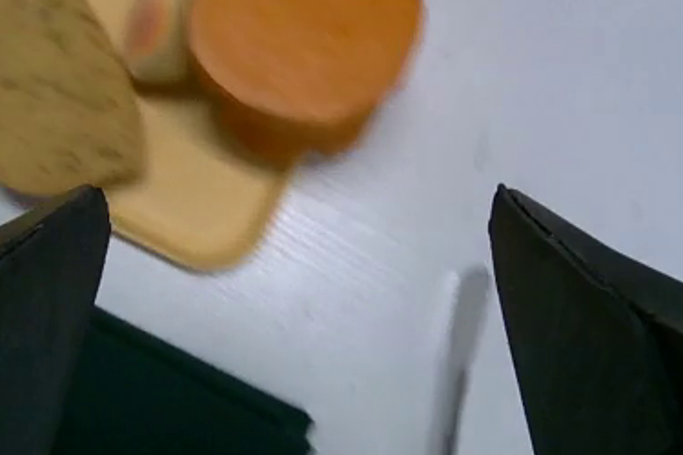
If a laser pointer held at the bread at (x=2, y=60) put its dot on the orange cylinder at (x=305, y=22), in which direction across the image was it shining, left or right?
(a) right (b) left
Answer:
a
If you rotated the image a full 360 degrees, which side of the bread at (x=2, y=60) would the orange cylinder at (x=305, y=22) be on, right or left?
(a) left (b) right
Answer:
b
